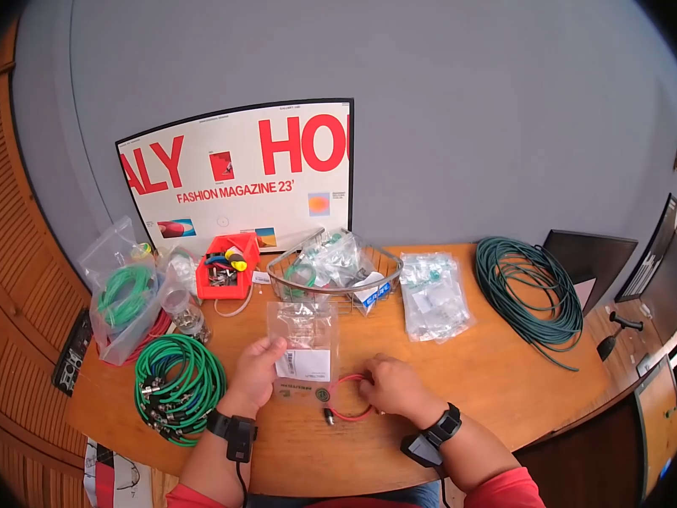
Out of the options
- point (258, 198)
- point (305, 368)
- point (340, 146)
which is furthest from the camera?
point (258, 198)

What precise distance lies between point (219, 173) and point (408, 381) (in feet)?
1.890

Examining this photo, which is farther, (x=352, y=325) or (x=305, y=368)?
(x=352, y=325)

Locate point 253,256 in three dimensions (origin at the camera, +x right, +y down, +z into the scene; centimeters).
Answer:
(-20.9, 0.5, 61.6)

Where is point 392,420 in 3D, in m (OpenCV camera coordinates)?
(0.097, 0.291, 0.382)

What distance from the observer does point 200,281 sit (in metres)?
0.542

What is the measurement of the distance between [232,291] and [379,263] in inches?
13.79

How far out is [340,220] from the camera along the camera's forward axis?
660mm

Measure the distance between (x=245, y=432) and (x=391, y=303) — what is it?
16.13 inches

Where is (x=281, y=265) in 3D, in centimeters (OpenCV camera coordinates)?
(-13.5, 2.7, 60.5)

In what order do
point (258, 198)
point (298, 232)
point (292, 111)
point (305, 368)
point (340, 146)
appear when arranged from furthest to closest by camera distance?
point (298, 232) > point (258, 198) > point (340, 146) > point (292, 111) > point (305, 368)

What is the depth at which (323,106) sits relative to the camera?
47.4 centimetres

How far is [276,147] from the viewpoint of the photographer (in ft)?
1.709

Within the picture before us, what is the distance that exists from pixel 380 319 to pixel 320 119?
0.446 m

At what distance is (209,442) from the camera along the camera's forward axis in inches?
10.50

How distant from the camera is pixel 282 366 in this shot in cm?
38.5

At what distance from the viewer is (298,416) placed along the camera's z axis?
383mm

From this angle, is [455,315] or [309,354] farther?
[455,315]

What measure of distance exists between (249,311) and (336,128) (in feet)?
1.465

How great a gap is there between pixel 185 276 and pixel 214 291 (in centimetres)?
10.7

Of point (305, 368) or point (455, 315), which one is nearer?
point (305, 368)

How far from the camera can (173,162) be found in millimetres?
503

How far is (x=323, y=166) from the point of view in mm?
560
